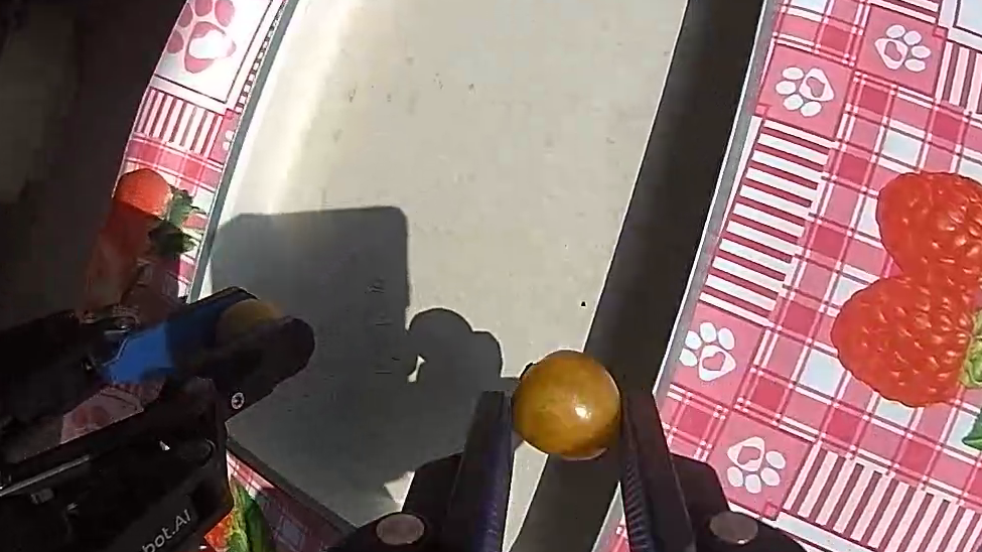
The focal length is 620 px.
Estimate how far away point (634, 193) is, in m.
0.213
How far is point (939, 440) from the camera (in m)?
0.165
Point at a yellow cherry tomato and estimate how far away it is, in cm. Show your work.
Location: (565, 405)
Edges: (514, 399), (622, 411)
Span in pixels = √((622 - 514)² + (411 - 399)²) = 109 px
Physical span ≈ 2.0 cm
Distance from the camera = focal length · physical span / span in pixels = 620 · 2.0 / 109 = 11.4 cm
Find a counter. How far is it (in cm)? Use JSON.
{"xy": [880, 93], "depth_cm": 18.8}
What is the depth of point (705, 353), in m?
0.200
